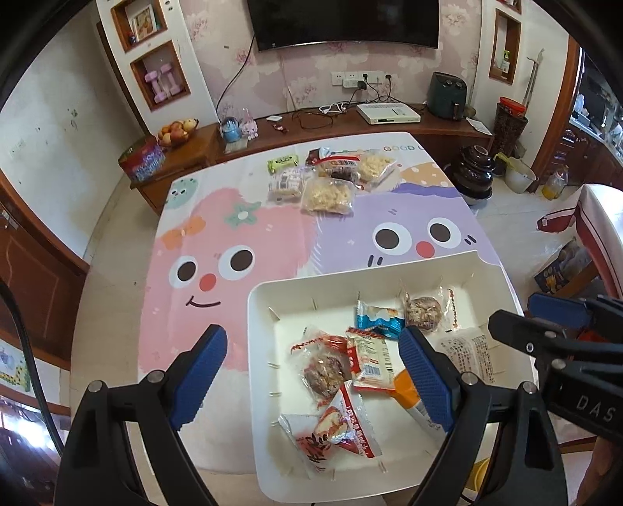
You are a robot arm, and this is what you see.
Say how far the surface at (389, 202) is from the surface at (455, 97). Answer in centimetres. Leave out the unit. -> 127.5
Please compute the straight-line distance between the surface at (381, 248) and the surface at (211, 123). Answer in centimetres. Leave out the unit. -> 132.8
Give me the depth of the surface at (316, 308). Answer in centimetres. Leave out the unit. -> 31.1
Compute the depth of the surface at (211, 123) in camera coordinates. Answer in centimetres. Leave out the unit. -> 115.8
Which has the larger distance to the camera, the surface at (389, 202) or the surface at (455, 97)? -> surface at (455, 97)
whether the surface at (381, 248) is farther from the viewer than the surface at (295, 82)
(Y/N) -> N
How far are the surface at (389, 181) and the surface at (295, 82) from each other, in centimetres? Leave out the unit. -> 116.6
